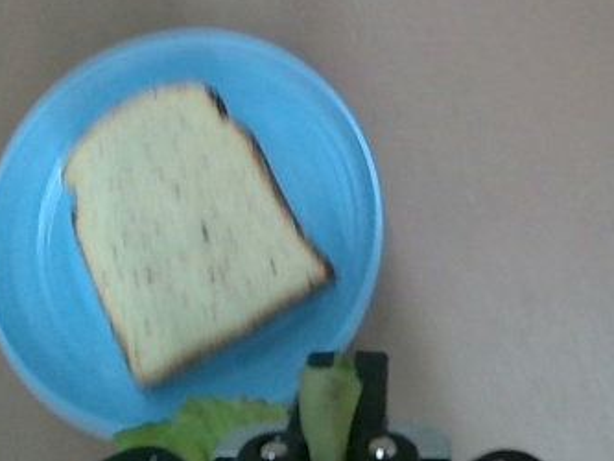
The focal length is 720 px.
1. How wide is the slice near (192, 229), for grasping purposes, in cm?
approx. 10.0 cm
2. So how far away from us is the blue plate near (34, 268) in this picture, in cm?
approx. 34.7 cm
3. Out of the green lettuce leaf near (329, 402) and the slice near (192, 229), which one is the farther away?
the slice
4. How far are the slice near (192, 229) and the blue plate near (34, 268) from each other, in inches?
approx. 3.2 in
